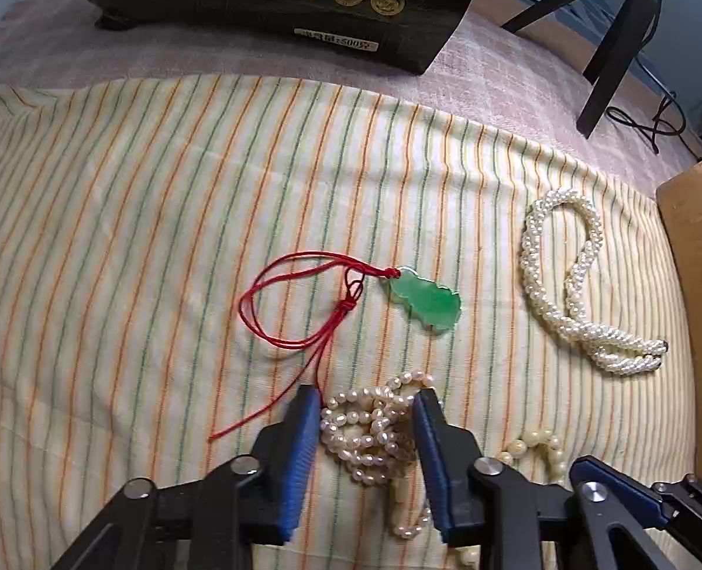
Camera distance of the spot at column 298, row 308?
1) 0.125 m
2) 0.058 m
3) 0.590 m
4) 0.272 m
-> 1
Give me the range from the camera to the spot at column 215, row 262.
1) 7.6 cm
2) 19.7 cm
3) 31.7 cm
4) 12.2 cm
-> 4
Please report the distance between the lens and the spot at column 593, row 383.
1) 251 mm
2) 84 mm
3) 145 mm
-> 3
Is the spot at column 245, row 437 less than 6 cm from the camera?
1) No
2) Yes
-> 1
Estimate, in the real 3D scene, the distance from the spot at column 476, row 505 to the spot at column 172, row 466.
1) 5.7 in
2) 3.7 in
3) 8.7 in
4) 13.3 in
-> 2
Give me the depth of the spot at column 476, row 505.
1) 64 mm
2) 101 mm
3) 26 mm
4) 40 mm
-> 1
